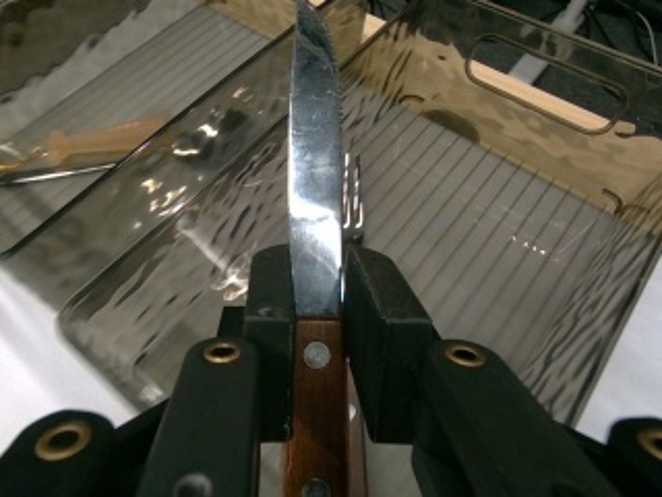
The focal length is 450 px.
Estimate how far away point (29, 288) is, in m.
0.201
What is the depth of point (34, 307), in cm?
24.6
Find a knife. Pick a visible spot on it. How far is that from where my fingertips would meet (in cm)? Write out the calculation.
Where the fingertips would meet: pixel (308, 275), depth: about 11.2 cm
Knife: pixel (313, 452), depth: about 7.9 cm
Ahead = object depth - fingertip depth = 7.9 - 11.2 = -3.3 cm
Right of the fingertips: about -0.2 cm
Down from the fingertips: about 2.9 cm
Distance = sqrt(ahead^2 + right^2 + down^2) = sqrt((-3.3)^2 + (-0.2)^2 + 2.9^2) = 4.4 cm
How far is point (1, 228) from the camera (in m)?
0.271
